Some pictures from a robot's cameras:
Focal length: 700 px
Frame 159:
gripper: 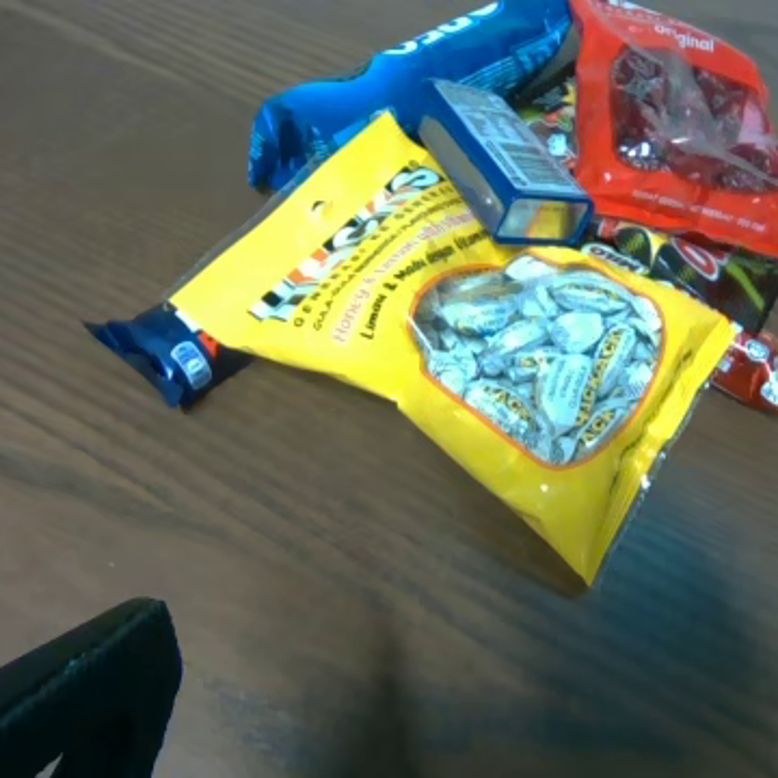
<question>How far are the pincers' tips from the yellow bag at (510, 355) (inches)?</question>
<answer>5.3</answer>
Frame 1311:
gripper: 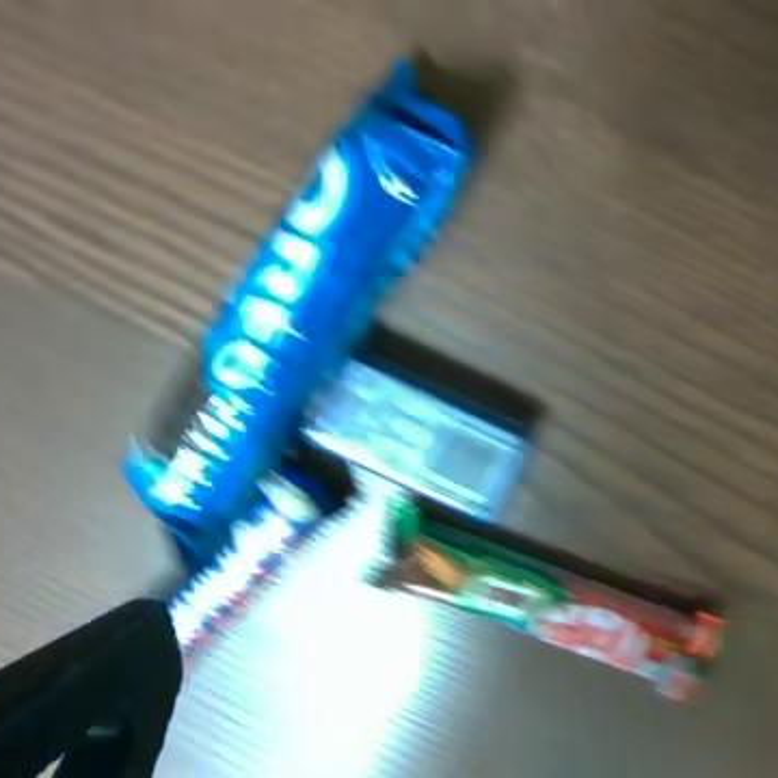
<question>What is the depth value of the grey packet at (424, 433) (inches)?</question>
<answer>10.2</answer>
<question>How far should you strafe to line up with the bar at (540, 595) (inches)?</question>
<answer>right 0.8</answer>
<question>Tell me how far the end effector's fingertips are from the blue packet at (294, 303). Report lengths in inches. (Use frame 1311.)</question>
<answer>6.5</answer>
